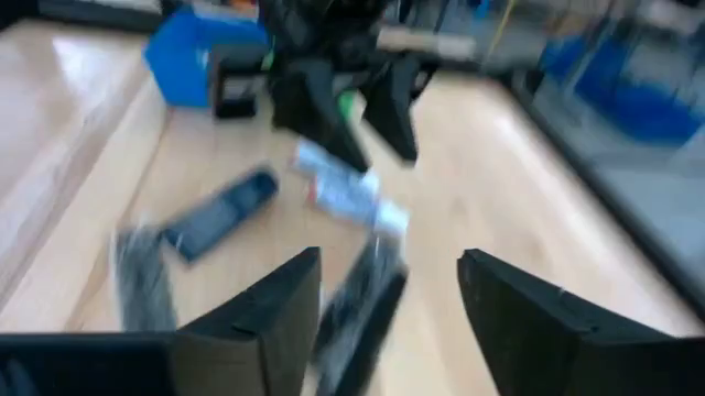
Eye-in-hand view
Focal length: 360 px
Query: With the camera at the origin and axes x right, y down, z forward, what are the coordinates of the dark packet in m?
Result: -0.108, 0.012, 0.288
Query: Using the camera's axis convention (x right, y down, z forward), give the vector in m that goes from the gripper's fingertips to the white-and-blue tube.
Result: -0.018, -0.025, 0.229
